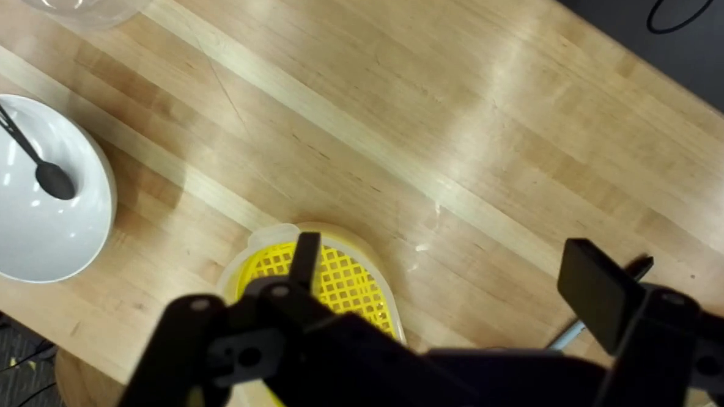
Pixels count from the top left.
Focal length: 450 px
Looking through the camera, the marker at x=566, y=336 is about 45 cm away.
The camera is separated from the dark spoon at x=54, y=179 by 45 cm.
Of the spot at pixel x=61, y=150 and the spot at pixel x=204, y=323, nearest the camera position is the spot at pixel x=204, y=323.
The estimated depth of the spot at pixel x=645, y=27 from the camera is 128 cm.
